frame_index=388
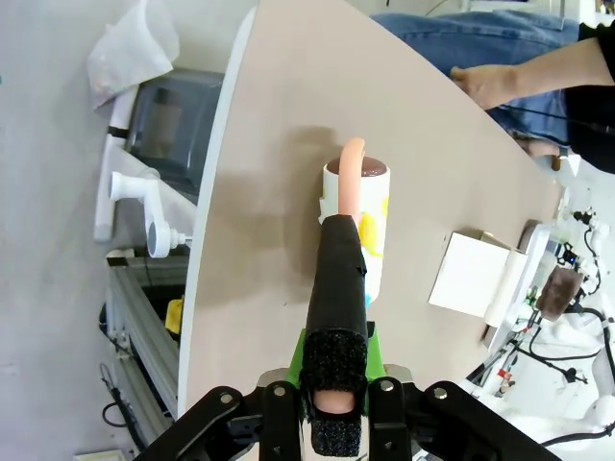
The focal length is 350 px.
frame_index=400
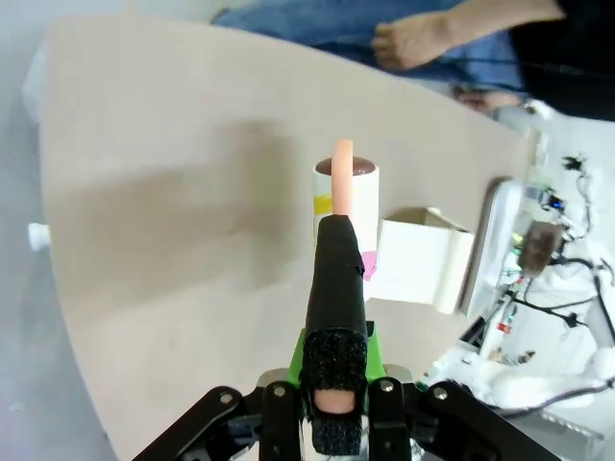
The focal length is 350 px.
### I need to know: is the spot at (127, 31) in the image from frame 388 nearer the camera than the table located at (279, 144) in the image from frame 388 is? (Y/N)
N

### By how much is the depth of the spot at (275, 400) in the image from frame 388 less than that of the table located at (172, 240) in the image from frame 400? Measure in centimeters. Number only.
12.6

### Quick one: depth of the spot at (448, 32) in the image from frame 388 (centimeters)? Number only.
62.0

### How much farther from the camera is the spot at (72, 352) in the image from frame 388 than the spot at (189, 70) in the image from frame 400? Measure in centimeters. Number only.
73.1

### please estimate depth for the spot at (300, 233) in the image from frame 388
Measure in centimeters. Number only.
25.2

